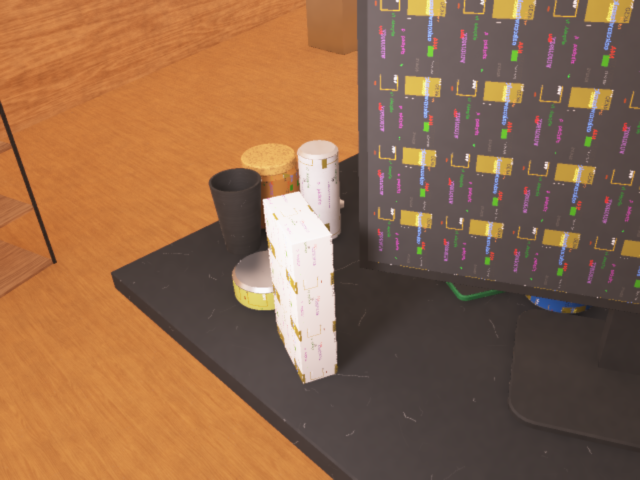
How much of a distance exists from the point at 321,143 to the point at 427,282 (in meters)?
0.227

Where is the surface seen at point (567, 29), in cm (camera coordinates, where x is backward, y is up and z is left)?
(-45.1, 15.6, -18.3)

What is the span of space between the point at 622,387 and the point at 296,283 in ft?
1.100

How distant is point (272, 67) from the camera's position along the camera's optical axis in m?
3.868

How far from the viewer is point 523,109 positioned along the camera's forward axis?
494mm

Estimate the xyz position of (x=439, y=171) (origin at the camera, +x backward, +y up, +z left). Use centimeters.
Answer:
(-54.8, 6.1, -10.7)

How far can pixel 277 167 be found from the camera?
0.826m

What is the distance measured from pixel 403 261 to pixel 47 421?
130.4cm

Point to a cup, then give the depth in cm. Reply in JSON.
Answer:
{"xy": [238, 208], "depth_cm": 78.1}

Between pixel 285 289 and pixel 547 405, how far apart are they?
0.274 meters

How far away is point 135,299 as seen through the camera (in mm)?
783

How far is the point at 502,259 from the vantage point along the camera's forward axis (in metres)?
0.576

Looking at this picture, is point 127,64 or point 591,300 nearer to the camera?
point 591,300

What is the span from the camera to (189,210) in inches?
95.23

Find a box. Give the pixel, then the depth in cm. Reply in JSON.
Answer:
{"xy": [302, 284], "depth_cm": 56.2}

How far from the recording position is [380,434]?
22.61 inches

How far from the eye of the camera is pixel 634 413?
0.569m

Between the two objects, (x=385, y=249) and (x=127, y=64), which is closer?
(x=385, y=249)

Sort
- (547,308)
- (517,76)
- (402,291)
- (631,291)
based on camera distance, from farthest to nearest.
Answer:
(402,291) > (547,308) > (631,291) > (517,76)
